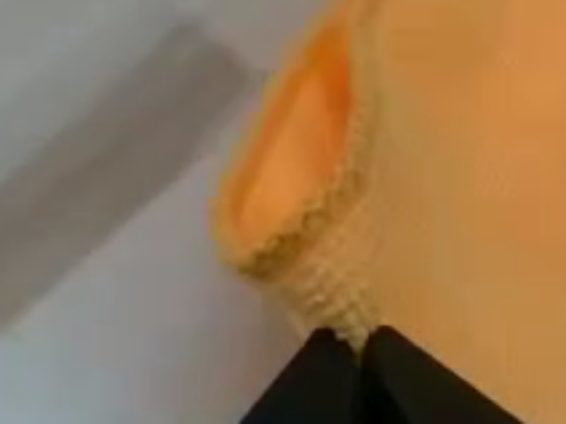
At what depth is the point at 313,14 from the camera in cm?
22.8

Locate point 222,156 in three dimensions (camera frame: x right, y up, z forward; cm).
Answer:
(-1.4, 1.3, 20.4)

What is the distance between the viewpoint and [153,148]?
20.3 centimetres

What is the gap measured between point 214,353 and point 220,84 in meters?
0.068

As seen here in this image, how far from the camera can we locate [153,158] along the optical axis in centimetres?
20.1

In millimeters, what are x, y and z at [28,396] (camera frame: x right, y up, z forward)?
(-52, -37, 173)

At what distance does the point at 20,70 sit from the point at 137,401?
0.085 metres

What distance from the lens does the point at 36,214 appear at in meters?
0.190

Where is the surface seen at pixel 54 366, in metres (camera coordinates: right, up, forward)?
(-0.047, -0.032, 0.177)

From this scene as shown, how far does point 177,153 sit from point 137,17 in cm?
4.0

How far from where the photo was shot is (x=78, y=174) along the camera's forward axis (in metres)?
0.196

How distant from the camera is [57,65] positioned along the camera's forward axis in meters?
0.208

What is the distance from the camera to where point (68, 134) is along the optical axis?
7.88 inches

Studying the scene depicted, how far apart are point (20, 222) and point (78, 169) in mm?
18

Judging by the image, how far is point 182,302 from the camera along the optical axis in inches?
7.38

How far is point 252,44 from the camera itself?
8.67 inches
